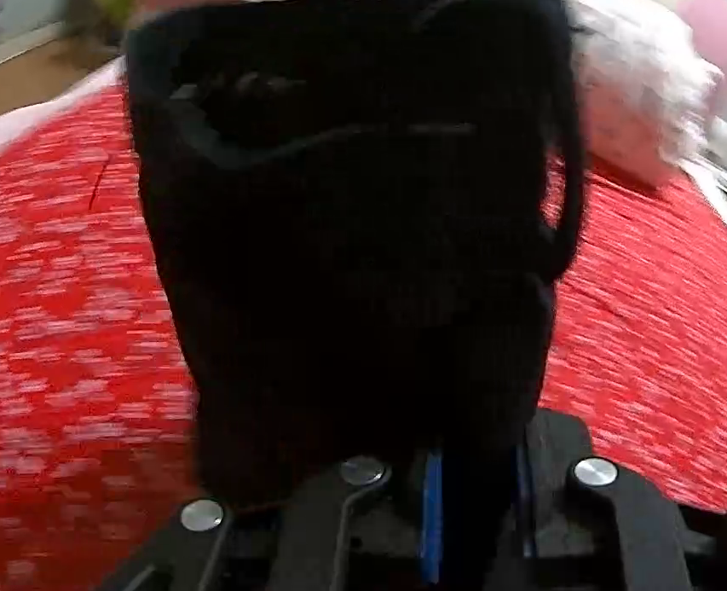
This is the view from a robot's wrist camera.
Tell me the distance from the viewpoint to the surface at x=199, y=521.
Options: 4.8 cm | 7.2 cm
7.2 cm
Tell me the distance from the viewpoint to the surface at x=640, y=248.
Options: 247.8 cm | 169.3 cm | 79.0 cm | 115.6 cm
79.0 cm
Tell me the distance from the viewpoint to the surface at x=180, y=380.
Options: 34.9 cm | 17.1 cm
34.9 cm
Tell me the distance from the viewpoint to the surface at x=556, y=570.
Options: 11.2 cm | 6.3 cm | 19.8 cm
6.3 cm
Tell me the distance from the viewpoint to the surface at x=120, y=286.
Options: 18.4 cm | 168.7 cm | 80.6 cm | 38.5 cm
38.5 cm
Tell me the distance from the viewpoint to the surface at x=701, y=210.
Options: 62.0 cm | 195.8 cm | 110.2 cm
110.2 cm
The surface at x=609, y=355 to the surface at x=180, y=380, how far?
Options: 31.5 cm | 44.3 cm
44.3 cm
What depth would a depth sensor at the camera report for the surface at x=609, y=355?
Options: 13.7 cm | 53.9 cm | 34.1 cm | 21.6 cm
53.9 cm
